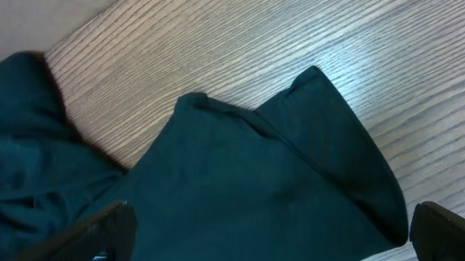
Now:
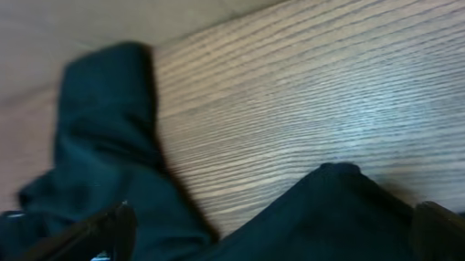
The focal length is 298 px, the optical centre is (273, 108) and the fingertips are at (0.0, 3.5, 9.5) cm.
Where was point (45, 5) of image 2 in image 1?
out of view
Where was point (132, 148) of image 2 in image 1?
[47, 131]
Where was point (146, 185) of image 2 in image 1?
[66, 154]
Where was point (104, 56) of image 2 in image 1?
[0, 68]
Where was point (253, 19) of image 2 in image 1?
[112, 10]
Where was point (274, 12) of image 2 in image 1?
[126, 1]
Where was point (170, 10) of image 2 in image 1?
[40, 20]
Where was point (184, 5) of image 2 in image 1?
[49, 13]
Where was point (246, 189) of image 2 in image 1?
[141, 133]
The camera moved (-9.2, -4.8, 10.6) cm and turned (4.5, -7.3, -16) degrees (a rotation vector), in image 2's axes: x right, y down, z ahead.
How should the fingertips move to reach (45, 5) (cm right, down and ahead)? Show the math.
Match in image 1: out of view, so can't triangulate
Estimated depth ≈ 21.7 cm
Right of the camera ≈ -16.9 cm
Down from the camera ≈ -7.6 cm
Offset = (right, down, depth) - fingertips = (-16.9, -7.6, 21.7) - (0.0, 3.5, 9.5) = (-16.9, -11.1, 12.2) cm
Between the fingers? no
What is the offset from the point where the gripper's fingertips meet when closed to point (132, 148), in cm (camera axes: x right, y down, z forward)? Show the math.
Match in image 1: (47, 131)
Lens distortion: small
With the camera's turn undone = (47, 131) rotated by (-4.5, 7.3, 16) degrees = (100, 98)
Parallax in y = 98 - 148 = -50 px
Pixels from centre = 98 - 108 = -10 px
Depth = (focal length * move down - pixels from centre * move ahead) / parallax = (298 * (-4.8) - (-10) * 10.6) / (-50) = (-1430.4 - (-106)) / (-50) = -1324.4 / (-50) = 26.5 cm
Right of the camera = (x - centre x) * depth / focal length = (132 - 273) * 26.5 / 298 = -12.5 cm
Down from the camera = (y - centre y) * depth / focal length = (148 - 108) * 26.5 / 298 = 3.6 cm
Offset = (right, down, depth) - fingertips = (-12.5, 3.6, 26.5) - (0.0, 3.5, 9.5) = (-12.5, 0.1, 17.0) cm
Between the fingers? no
